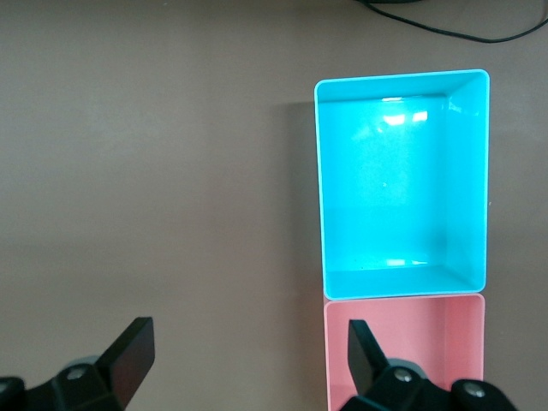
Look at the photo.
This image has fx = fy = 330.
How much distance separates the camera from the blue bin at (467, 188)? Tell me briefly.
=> From the lens, the blue bin at (467, 188) is about 51.1 centimeters away.
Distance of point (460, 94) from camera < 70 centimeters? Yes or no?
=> Yes.
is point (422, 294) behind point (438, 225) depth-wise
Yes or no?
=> No.
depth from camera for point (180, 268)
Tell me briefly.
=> The range from the camera to point (180, 268) is 60.3 centimeters.
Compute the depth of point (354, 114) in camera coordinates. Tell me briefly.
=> The estimated depth of point (354, 114) from the camera is 56.2 centimeters.
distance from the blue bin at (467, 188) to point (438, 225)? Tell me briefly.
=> A string stretched from the blue bin at (467, 188) to point (438, 225) would measure 9.4 centimeters.
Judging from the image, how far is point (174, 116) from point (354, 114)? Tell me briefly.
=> The distance of point (174, 116) from point (354, 114) is about 30.8 centimeters.
